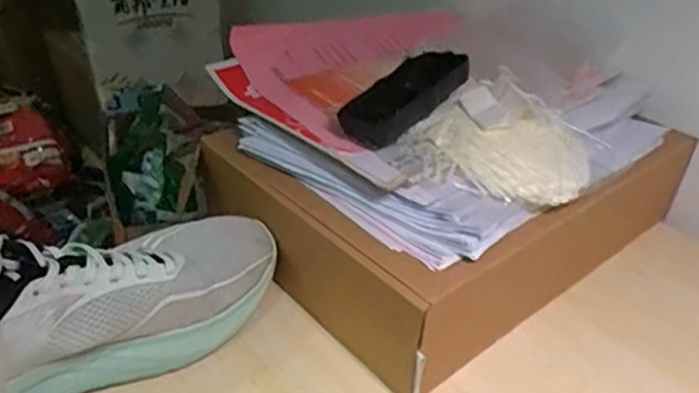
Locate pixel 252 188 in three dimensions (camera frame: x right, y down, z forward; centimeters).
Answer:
(-7.0, -0.6, 44.6)

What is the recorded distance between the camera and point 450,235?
1.284 feet

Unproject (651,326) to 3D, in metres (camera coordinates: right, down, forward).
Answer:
(0.230, 0.099, 0.470)

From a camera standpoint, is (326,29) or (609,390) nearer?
(609,390)

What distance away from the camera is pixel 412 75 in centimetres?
46.5

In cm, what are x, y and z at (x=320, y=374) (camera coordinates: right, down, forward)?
(-2.0, 12.1, 42.0)

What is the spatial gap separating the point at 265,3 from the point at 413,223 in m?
0.88

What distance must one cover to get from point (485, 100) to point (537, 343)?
0.18m

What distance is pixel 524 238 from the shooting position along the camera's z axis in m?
0.41

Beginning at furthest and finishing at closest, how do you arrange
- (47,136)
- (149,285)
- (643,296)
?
(47,136), (643,296), (149,285)

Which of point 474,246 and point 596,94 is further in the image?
point 596,94

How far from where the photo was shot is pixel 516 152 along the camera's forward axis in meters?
0.44

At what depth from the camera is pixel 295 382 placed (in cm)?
41.3

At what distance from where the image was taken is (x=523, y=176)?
428 millimetres

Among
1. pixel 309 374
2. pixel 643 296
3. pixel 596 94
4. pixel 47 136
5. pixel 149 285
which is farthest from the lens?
pixel 47 136

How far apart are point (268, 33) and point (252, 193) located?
0.615ft

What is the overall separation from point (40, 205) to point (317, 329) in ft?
2.51

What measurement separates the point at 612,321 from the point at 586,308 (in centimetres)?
2.0

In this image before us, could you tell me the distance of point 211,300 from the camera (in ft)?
1.34

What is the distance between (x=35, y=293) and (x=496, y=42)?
475 millimetres

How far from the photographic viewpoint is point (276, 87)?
53.6 cm

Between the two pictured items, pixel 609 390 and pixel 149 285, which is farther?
pixel 609 390

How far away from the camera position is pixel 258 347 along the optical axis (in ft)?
1.42
